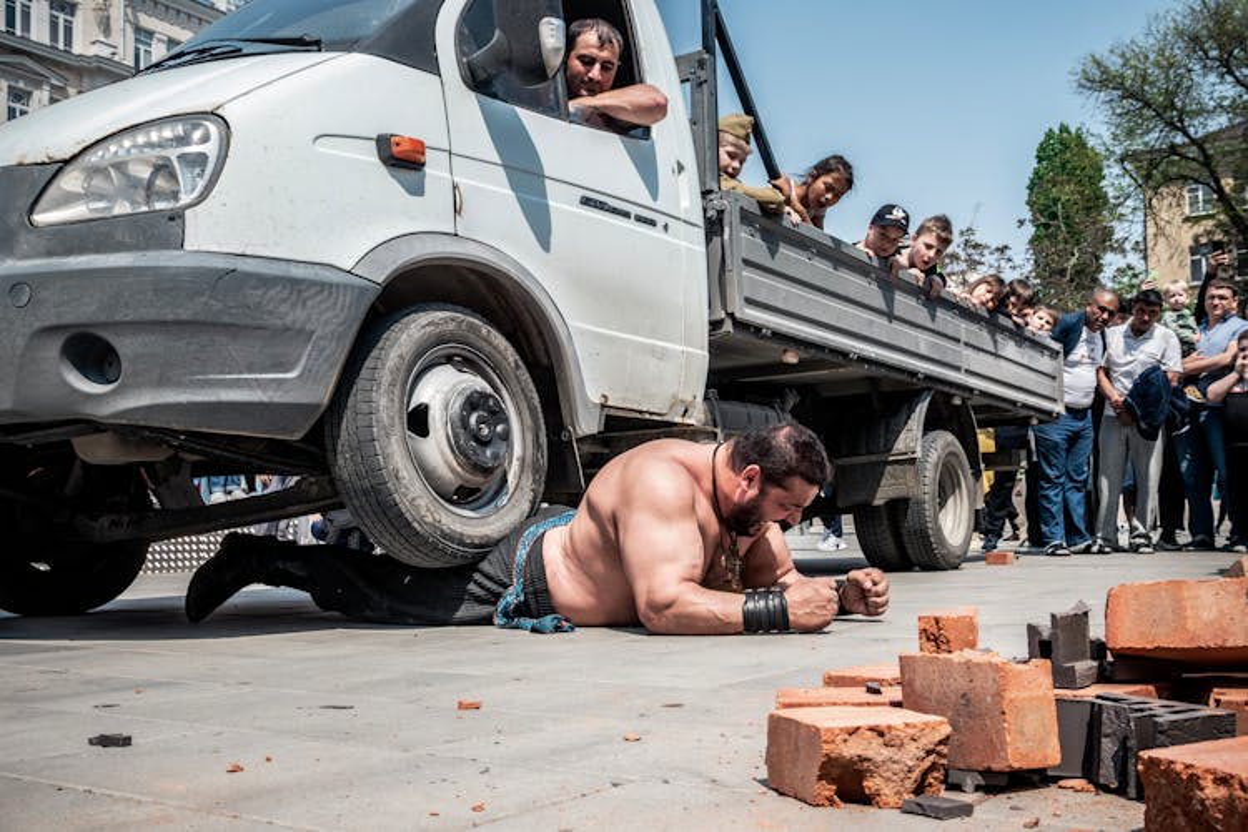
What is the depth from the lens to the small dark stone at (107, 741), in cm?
277.0
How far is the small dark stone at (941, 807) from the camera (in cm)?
218.9
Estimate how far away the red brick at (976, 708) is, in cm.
239.5
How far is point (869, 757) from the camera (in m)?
2.281
